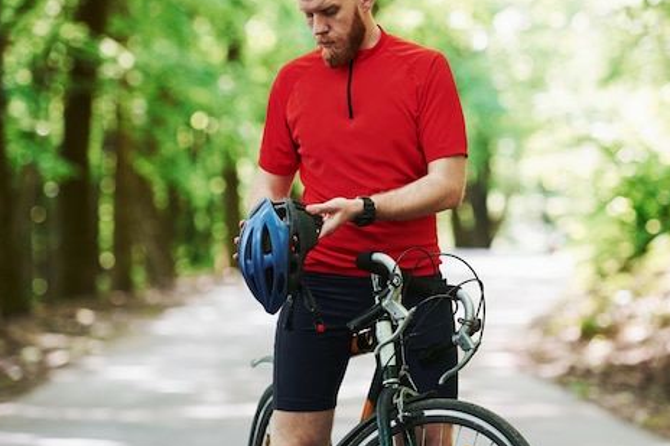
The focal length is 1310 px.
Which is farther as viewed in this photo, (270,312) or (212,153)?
(212,153)

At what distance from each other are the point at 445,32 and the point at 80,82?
15.8 metres

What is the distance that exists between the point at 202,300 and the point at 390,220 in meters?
19.1

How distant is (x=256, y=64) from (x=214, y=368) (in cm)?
2106

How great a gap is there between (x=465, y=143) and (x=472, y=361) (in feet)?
32.1

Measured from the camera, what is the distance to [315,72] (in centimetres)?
390

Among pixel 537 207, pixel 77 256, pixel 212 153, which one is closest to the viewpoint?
pixel 77 256

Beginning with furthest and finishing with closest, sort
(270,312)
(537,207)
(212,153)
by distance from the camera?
(537,207), (212,153), (270,312)

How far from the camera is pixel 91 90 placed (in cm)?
2069

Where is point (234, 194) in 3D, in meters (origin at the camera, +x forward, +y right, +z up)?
(32.27, -2.48, 0.71)

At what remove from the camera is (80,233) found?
70.4 feet

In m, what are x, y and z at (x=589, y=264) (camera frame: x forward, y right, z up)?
(16.73, 3.27, -0.54)

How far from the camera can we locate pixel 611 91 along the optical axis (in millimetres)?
16889

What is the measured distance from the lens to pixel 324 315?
391 centimetres

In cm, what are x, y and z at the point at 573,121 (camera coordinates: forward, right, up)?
(1545, 283, 120)

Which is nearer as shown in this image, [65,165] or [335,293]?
[335,293]

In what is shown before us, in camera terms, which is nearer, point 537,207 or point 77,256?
point 77,256

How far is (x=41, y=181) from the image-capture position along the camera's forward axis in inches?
1165

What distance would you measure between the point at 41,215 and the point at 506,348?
69.6 feet

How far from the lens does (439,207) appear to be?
372 cm

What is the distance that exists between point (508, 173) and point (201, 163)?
3049 cm

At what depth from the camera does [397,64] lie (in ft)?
12.5

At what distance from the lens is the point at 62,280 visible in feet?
70.3
